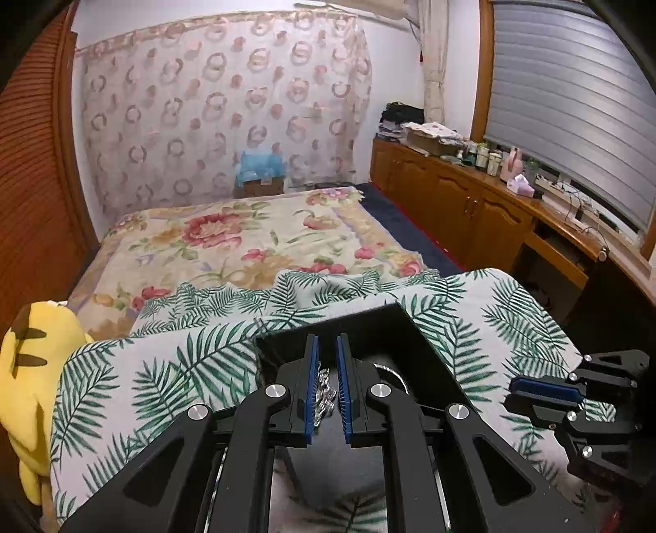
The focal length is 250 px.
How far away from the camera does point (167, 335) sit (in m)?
0.229

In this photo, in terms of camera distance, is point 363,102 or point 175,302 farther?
point 363,102

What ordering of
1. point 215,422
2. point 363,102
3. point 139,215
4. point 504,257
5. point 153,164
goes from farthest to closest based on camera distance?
1. point 363,102
2. point 153,164
3. point 504,257
4. point 139,215
5. point 215,422

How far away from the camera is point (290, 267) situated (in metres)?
0.781

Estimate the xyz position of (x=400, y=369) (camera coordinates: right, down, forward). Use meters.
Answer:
(0.067, 0.083, 0.215)

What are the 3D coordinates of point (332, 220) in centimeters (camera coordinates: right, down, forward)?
(2.1, -25.5, 107.9)

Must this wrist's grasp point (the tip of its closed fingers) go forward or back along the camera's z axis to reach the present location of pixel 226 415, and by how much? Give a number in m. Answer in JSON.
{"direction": "back", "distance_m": 0.058}

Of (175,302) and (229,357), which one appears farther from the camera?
(175,302)

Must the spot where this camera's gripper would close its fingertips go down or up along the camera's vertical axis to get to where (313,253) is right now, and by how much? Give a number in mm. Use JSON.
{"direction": "up", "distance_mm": 121}

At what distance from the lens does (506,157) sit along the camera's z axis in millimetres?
1185

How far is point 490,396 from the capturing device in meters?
0.197

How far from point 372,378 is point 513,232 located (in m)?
1.346

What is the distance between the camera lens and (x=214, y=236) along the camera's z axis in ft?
3.059

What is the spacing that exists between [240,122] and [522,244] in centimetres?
196.3

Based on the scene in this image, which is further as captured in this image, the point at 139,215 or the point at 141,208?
the point at 141,208

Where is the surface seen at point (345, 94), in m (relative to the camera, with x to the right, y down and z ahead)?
(0.134, -1.449, 1.600)

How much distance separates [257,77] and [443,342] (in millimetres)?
1973

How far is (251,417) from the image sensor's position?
0.219ft

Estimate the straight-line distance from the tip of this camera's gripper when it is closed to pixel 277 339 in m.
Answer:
0.064

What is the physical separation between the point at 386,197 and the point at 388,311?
1199 mm

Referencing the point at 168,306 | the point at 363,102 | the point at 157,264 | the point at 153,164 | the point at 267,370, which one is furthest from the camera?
the point at 363,102

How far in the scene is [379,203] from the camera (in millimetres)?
1240

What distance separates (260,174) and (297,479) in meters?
1.873

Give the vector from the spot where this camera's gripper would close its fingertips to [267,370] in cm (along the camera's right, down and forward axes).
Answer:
(-4.2, 2.9, 3.4)

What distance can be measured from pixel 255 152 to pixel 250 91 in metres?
0.496

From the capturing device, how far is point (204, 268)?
765 millimetres

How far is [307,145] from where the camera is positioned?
1794 millimetres
